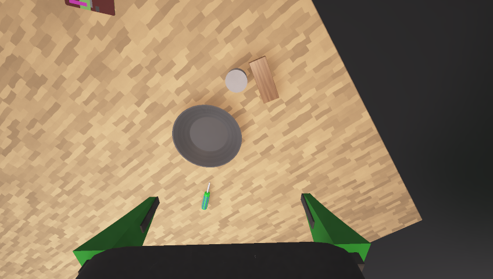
**From fingertips to the block, what's the distance?**
about 31.2 cm

**Give the end-effector-frame move to the screwdriver, all three parts.**
left: 9.4 cm, down: 28.3 cm, forward: 31.1 cm

**The plate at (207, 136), relative to the gripper: left side or right side?**
left

**Is the spot at (179, 24) left or right of the gripper, and by how much?**
left: 10.9 cm

